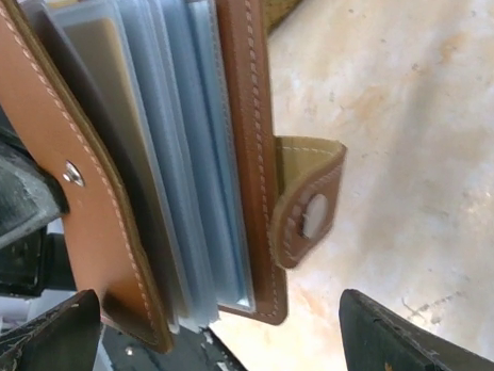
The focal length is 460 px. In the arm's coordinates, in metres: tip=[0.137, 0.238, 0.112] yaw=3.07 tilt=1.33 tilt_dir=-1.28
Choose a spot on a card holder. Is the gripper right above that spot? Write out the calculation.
Card holder: pixel (290, 167)
Spot straight below the gripper: (220, 299)
Gap right in the image ≈ 0.041 m
Gap up in the image ≈ 0.029 m
Image right, in the arm's axes = (cos(yaw), sin(yaw)) = (cos(3.07), sin(3.07)) = (-0.997, 0.072)
Image up, in the arm's axes = (-sin(yaw), cos(yaw)) = (-0.072, -0.997)
Move = gap right × image right + gap up × image up = 0.041 × (-0.997, 0.072) + 0.029 × (-0.072, -0.997) = (-0.043, -0.026) m
Goal = tip + move = (0.137, 0.238) + (-0.043, -0.026) = (0.094, 0.212) m
Distance to move = √((-0.043)² + (-0.026)²) = 0.050 m
Lined up (within 0.02 m)? 0.050 ≥ 0.02, so no
